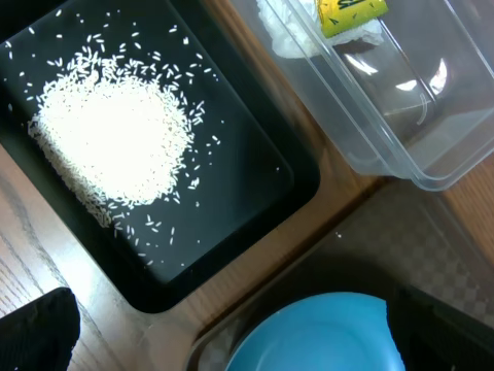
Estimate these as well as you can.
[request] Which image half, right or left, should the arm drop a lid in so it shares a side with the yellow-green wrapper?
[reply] right
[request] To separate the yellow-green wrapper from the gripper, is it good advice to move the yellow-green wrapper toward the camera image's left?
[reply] no
